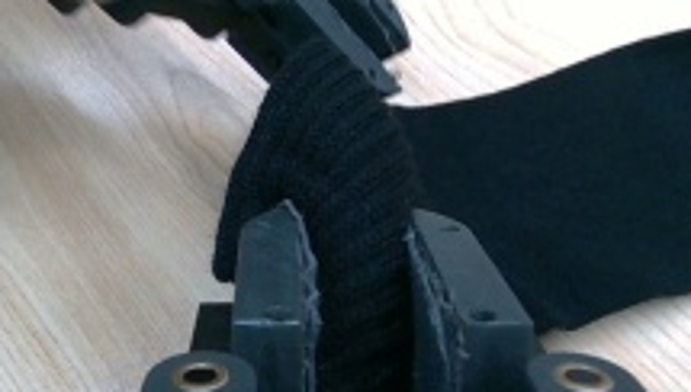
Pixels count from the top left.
Is the point at <586, 20> less than 40 centimetres away from where the picture was taken? -> yes
Figure out whether the point at <396, 114> or the point at <274, 139> is nearer the camera. -> the point at <274, 139>
What depth does the camera see the sock at <641, 159> at? -> 23.3 centimetres
Give me the direct distance from the point at <274, 139> to the point at <245, 123>. -> 10.9 centimetres
Now determine: the point at <274, 361> or the point at <43, 175>, which is farther from the camera? -> the point at <43, 175>
